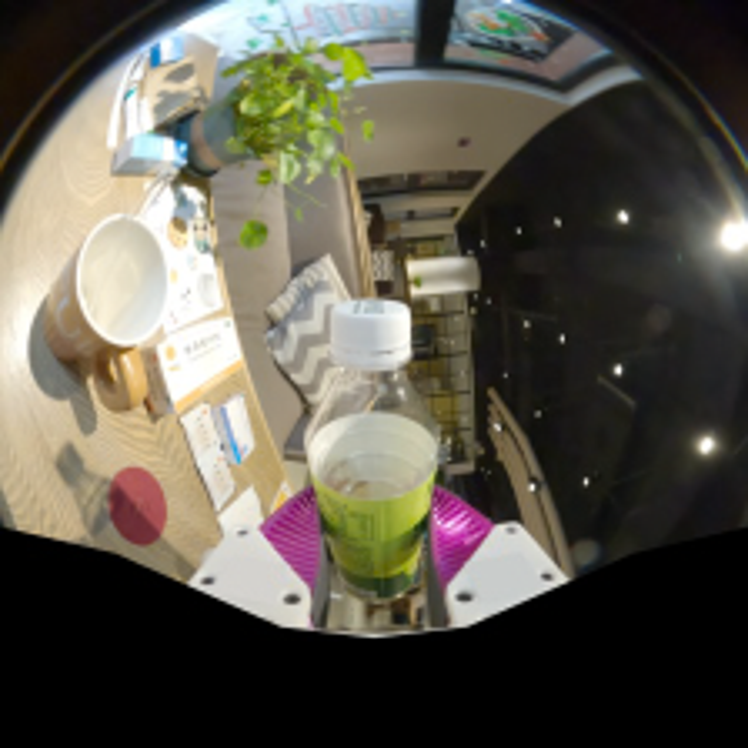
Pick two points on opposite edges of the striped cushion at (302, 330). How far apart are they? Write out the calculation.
Actual size ≈ 42.7 cm
Endpoints: (300, 388), (305, 285)
Size in pixels = √((305 − 300)² + (388 − 285)²) = 103 px
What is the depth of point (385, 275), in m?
3.859
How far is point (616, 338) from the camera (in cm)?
188.8
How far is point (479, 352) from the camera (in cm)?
576.5
